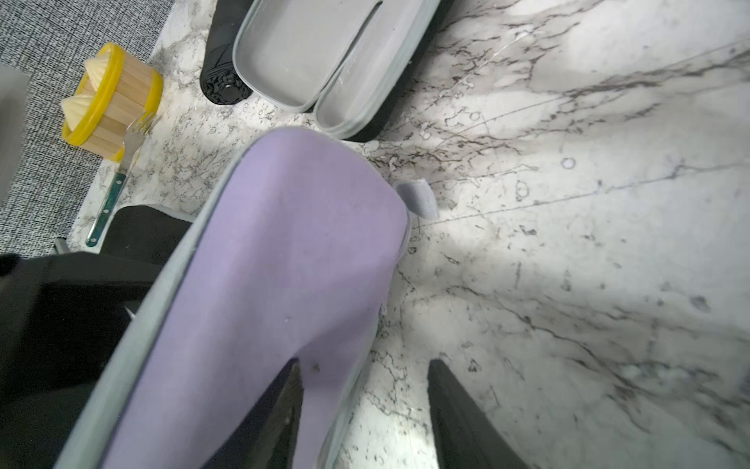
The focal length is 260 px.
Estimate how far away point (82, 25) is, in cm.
47.8
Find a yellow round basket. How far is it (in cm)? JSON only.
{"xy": [129, 92], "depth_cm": 40.0}
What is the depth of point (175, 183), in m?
0.333
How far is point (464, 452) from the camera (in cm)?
6.5
